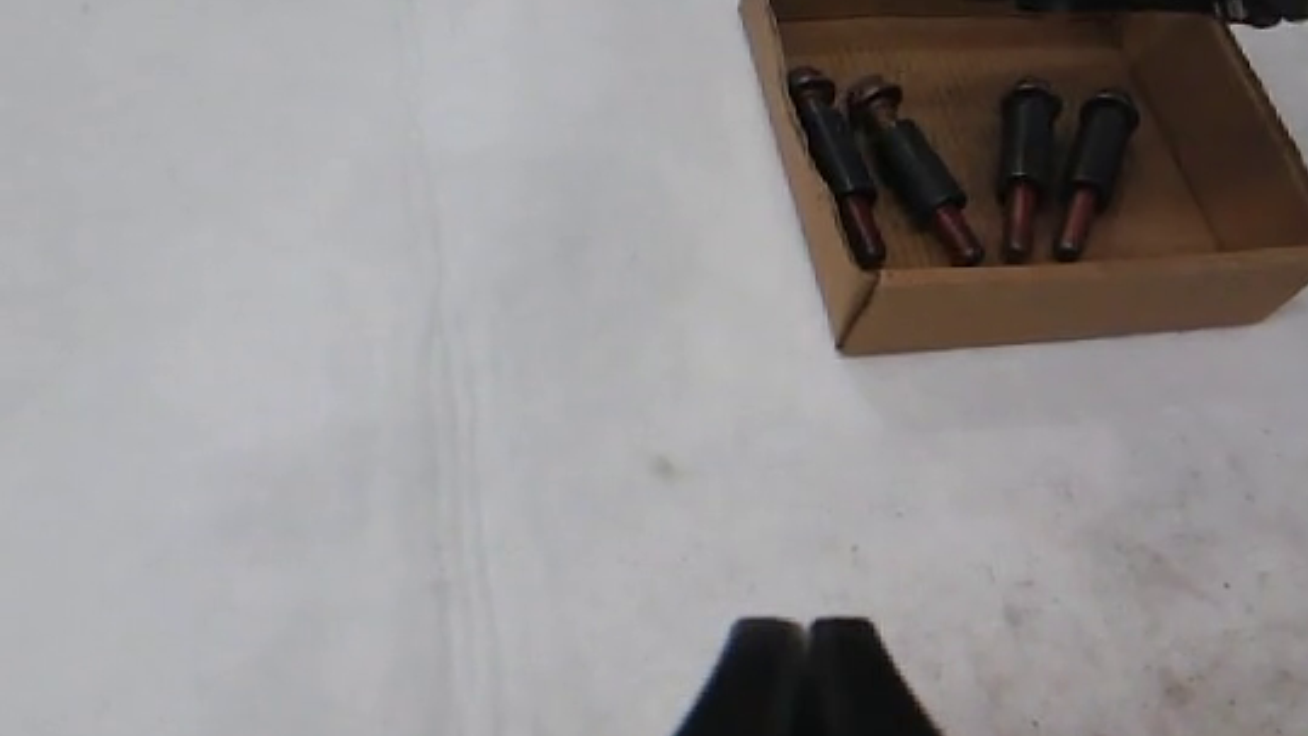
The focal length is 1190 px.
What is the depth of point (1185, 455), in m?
0.364
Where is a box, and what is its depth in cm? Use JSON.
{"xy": [1068, 304], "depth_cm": 35.7}
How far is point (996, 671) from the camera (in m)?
0.313
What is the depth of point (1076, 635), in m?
0.323
